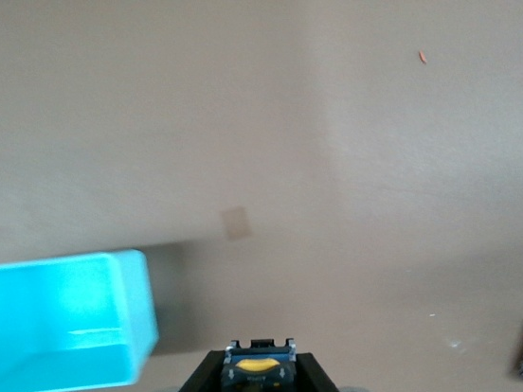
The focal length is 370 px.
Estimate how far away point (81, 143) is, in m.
0.34
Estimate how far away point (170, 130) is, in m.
0.34
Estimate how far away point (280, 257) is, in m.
0.35
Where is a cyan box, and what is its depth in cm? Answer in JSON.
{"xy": [68, 322], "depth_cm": 36.2}
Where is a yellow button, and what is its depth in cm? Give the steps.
Pixel: (260, 365)
Endpoints: (237, 366), (279, 364)
Apparent size = sqrt((279 - 237)^2 + (366 - 364)^2) = 42 px
True size: about 1.5 cm
Depth = focal length * true size / apparent size = 370 * 1.5 / 42 = 13.2 cm
